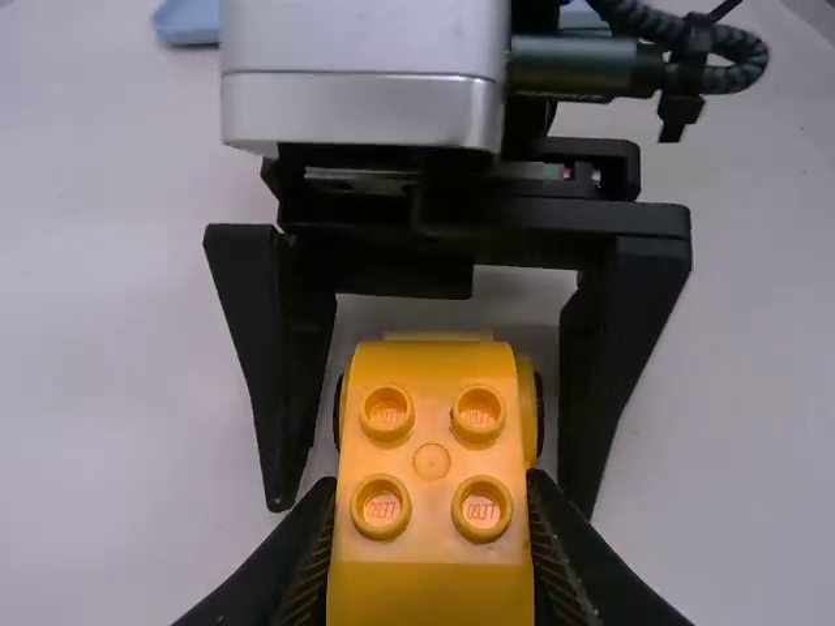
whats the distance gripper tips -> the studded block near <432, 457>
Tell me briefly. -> Straight-line range from the fingertips to the studded block near <432, 457>: 1.3 cm.
